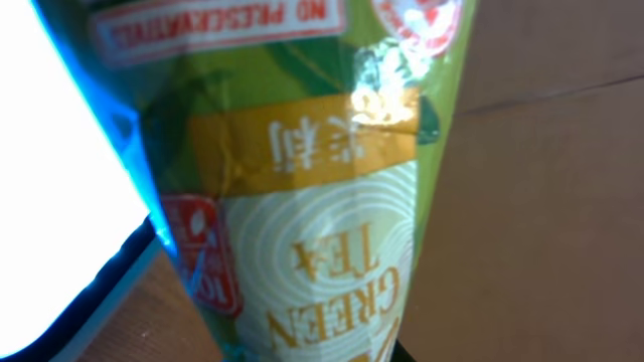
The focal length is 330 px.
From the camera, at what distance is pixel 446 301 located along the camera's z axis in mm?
308

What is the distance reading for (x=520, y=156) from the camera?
0.210 metres

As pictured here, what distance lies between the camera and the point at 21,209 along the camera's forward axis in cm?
12.0

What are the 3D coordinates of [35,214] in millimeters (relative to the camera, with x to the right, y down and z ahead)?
(-108, 13, 124)

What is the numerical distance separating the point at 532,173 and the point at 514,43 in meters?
0.085

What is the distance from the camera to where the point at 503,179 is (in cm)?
22.1

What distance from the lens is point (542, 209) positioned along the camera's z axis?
22.7 cm

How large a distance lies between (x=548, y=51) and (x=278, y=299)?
20.7cm

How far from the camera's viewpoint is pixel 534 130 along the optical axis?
0.200 metres

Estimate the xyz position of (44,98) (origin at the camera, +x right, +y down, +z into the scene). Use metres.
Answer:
(-0.096, -0.029, 0.113)

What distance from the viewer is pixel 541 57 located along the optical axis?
18.3cm

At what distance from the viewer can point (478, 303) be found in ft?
0.985

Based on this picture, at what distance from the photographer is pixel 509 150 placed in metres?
0.209

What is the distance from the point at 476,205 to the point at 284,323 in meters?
0.216

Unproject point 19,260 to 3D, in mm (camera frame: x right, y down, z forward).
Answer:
(-111, 30, 120)
